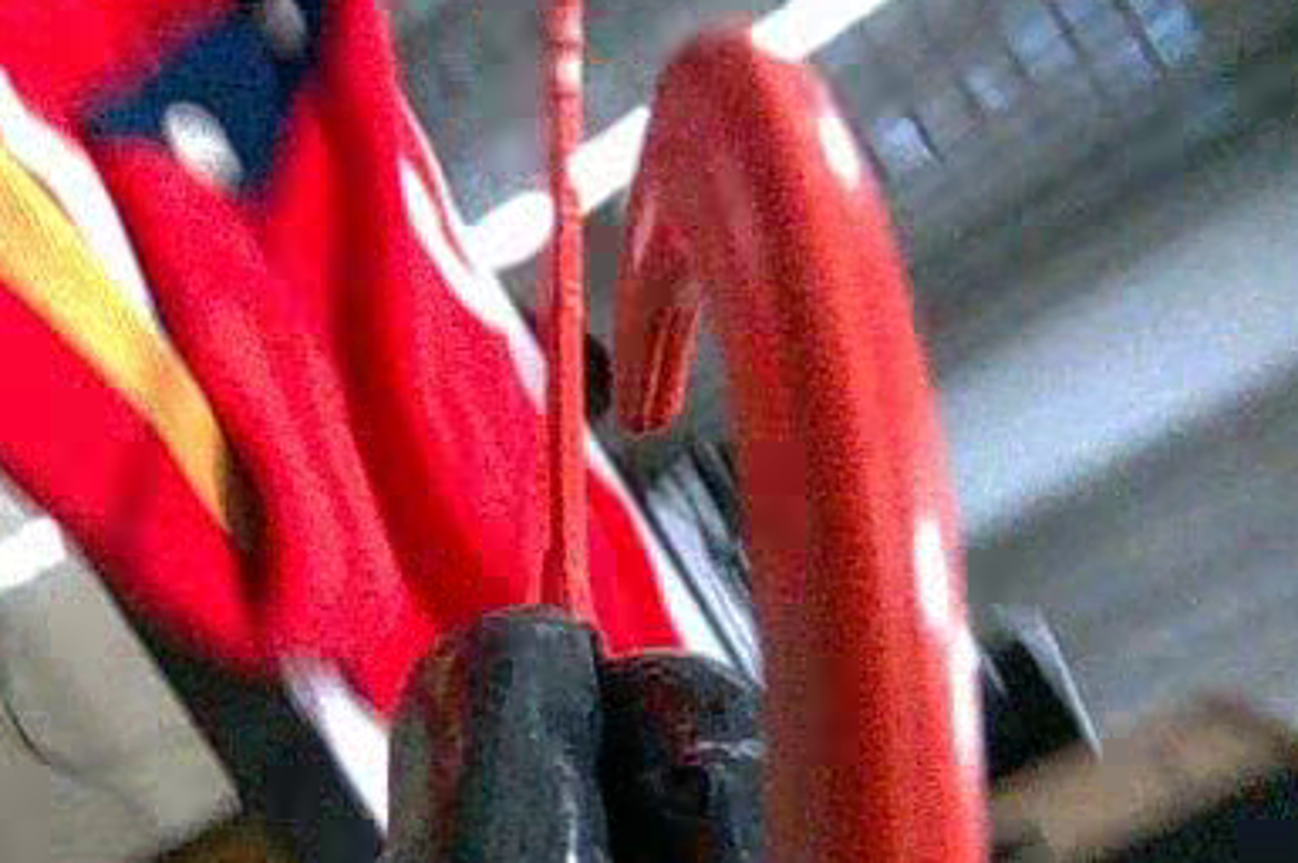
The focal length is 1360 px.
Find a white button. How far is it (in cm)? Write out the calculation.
Location: (200, 146)
Opposite edges: (166, 109), (238, 181)
Size in the image = sqrt((238 - 166)^2 + (181 - 109)^2) = 102 px
Real size ≈ 2.1 cm
Depth = focal length * real size / size in the image = 1360 * 2.1 / 102 = 28.0 cm
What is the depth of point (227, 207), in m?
0.276
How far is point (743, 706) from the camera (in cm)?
7.8
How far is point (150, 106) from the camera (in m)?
0.279
